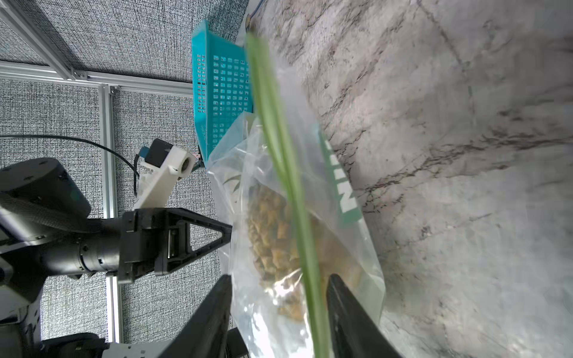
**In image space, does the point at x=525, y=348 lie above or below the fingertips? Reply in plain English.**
In the image, the point at x=525, y=348 is below the fingertips.

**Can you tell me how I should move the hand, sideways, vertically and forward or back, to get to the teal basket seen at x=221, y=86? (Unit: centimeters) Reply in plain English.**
To get to the teal basket: 11.6 centimetres left, 5.6 centimetres up and 35.8 centimetres forward.

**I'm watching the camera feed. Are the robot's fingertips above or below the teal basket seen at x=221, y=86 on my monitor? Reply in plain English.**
In the camera image, the robot's fingertips are below the teal basket seen at x=221, y=86.

